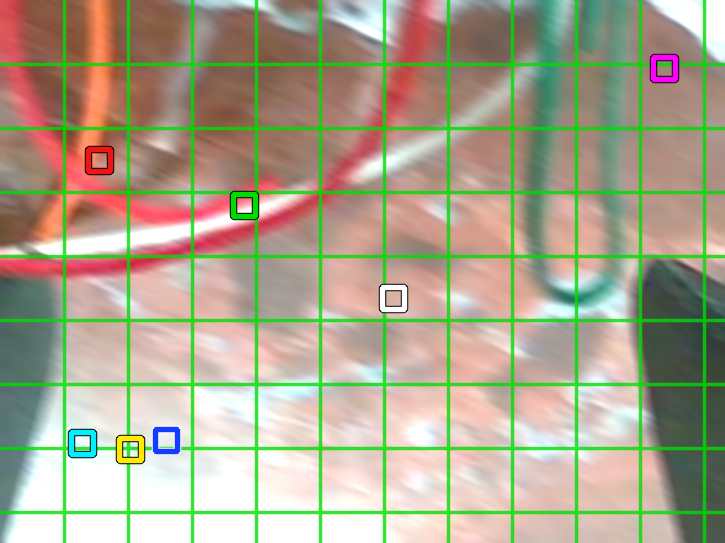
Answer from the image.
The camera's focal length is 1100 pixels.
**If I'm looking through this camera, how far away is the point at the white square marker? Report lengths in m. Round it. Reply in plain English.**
Depth: 0.17 m.

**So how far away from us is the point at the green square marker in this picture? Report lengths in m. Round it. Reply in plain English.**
The point at the green square marker sits about 0.16 m away.

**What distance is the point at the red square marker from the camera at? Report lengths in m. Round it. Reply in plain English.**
I'd estimate 0.15 m.

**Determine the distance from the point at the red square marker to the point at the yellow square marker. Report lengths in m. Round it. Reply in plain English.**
Roughly 0.04 m in a straight line.

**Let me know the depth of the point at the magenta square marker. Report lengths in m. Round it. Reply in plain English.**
It's 0.18 m away.

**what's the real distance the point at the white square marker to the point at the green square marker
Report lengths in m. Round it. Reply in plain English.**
Roughly 0.03 m.

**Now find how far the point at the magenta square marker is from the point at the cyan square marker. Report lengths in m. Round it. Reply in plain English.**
roughly 0.11 m

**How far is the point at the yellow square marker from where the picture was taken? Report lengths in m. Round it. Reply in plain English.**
0.17 m, roughly.

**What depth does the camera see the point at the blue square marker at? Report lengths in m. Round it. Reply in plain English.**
Roughly 0.17 m from the viewpoint.

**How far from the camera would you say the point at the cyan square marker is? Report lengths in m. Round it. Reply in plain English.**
The camera is 0.16 m from the point at the cyan square marker.

